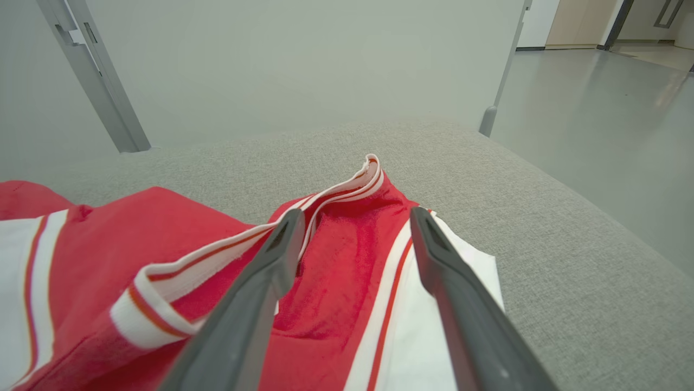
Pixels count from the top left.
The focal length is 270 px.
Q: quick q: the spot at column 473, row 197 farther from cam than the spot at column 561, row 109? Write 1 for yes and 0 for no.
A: 0
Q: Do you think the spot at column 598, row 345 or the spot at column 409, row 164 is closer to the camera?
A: The spot at column 598, row 345
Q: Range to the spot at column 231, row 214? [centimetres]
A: Roughly 23.0 centimeters
